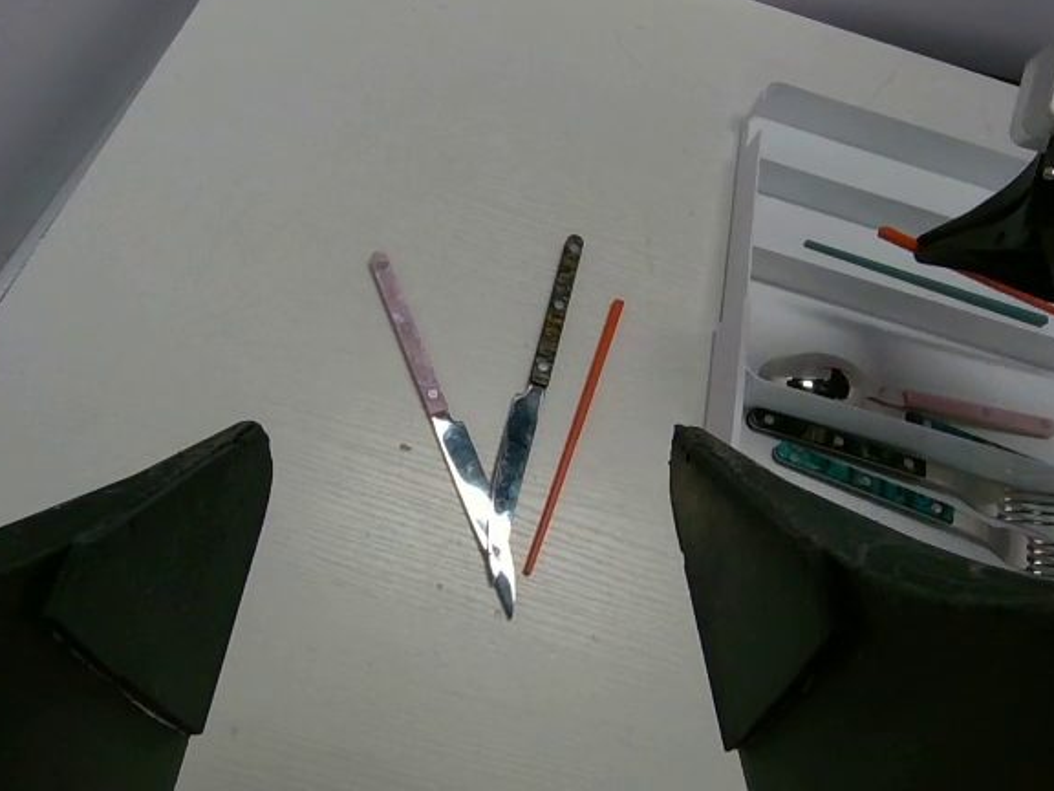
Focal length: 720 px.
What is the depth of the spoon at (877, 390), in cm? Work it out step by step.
Physical size: about 19.6 cm
Endpoints: (772, 360), (1044, 439)
Size in pixels = sqrt((1044 - 772)^2 + (439 - 360)^2) = 283 px
Depth = focal length * physical size / size in pixels = 720 * 19.6 / 283 = 49.9 cm
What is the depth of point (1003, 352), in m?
0.505
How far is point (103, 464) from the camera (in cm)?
38.6
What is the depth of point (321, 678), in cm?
35.9
